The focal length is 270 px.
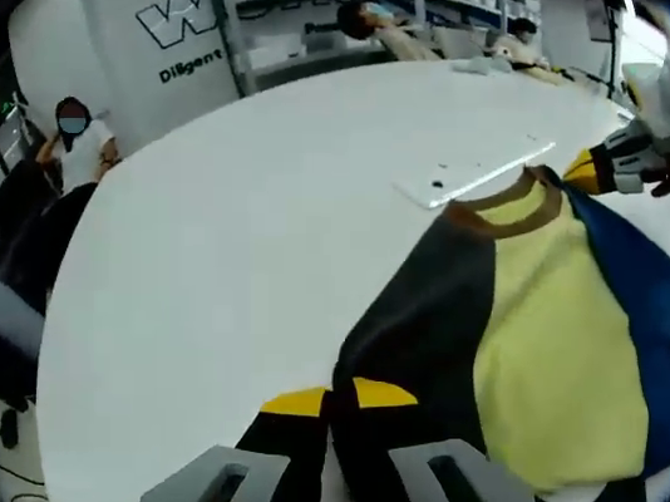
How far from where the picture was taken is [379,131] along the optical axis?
314 millimetres

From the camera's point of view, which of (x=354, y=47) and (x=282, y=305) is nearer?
(x=282, y=305)

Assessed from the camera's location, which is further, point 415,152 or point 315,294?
point 415,152

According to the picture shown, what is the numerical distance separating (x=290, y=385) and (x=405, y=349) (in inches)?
2.51

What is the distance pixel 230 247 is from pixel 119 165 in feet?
1.954

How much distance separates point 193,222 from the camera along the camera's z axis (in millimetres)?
241

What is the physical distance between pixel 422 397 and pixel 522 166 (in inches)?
10.60

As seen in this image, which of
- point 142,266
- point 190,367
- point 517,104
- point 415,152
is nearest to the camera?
point 190,367

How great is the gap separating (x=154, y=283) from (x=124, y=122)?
223.3cm

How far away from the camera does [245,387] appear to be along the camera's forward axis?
0.425 ft

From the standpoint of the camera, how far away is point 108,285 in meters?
0.202

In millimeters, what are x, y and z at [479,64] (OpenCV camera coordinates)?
(438, -566, 570)

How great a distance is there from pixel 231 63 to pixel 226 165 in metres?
2.096

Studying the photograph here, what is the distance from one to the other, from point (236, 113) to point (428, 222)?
19.35 inches

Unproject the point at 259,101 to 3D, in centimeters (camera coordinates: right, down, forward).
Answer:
(-17.2, -34.6, 52.8)

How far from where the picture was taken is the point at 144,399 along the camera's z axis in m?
0.124

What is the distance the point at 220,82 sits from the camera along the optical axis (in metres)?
1.728

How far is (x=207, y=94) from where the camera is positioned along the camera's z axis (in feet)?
5.697

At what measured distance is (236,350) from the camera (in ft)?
0.479

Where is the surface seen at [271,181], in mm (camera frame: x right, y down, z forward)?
(-65, -72, 264)

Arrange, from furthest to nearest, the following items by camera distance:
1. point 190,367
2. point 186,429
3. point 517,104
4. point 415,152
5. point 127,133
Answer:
point 127,133, point 517,104, point 415,152, point 190,367, point 186,429

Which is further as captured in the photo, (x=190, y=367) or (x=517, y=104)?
(x=517, y=104)

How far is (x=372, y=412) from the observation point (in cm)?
7.5
